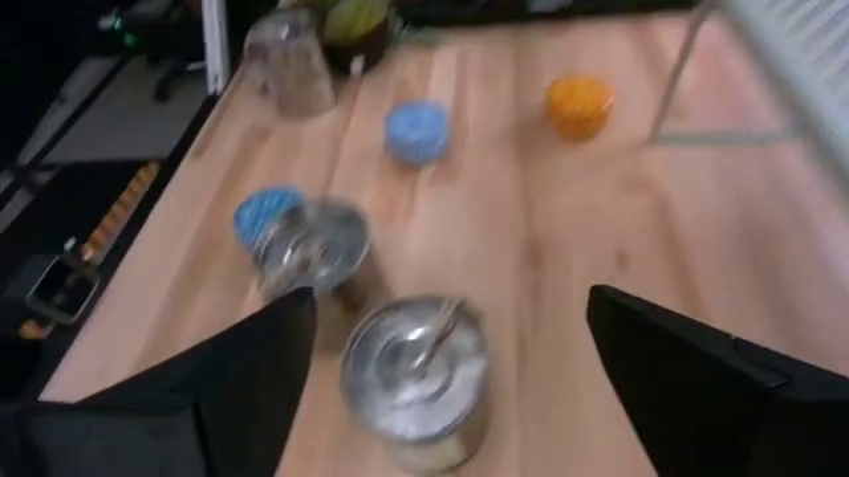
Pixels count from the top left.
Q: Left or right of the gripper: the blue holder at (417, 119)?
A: left
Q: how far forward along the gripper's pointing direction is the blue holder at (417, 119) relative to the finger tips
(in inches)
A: 12.9in
